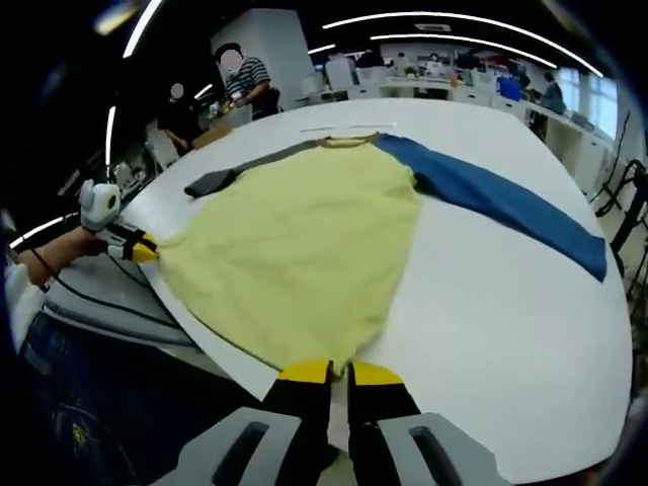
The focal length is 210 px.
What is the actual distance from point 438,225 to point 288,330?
0.529 ft

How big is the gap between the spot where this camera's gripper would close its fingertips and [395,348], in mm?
30

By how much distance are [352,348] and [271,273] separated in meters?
0.105

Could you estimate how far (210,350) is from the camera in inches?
6.31

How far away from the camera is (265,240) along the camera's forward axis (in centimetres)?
22.8

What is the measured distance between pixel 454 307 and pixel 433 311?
1.6 cm

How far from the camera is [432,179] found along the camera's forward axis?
238 mm

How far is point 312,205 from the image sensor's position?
245mm

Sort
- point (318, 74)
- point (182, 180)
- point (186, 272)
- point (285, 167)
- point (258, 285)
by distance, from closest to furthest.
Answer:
point (258, 285) < point (186, 272) < point (285, 167) < point (182, 180) < point (318, 74)

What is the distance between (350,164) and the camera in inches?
11.22

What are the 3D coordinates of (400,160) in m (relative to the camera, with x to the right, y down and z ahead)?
(0.099, -0.147, 0.288)

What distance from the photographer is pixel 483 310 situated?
4.96 inches

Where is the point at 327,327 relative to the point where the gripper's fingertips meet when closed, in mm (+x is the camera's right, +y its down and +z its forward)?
(-16, -6, 22)

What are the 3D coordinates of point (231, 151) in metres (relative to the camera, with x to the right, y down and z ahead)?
(-0.384, -0.399, 0.661)

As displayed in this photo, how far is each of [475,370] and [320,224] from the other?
0.626ft

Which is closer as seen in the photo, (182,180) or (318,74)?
(182,180)

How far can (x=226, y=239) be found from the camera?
0.253 m

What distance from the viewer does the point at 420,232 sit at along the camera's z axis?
18.3 cm

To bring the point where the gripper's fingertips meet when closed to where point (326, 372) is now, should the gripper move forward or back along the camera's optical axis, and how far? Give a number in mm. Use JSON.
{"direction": "back", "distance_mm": 38}

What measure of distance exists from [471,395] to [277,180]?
34.4 centimetres

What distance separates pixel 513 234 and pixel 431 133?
1.139 ft

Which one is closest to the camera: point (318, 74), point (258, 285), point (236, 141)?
point (258, 285)

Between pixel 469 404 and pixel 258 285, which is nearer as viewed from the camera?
pixel 469 404

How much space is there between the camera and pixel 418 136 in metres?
0.376

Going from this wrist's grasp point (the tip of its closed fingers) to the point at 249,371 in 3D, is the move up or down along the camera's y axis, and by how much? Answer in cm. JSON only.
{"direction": "down", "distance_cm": 3.3}

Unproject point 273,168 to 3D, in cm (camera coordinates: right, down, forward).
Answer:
(-10.7, -15.8, 34.4)

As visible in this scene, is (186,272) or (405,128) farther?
(405,128)
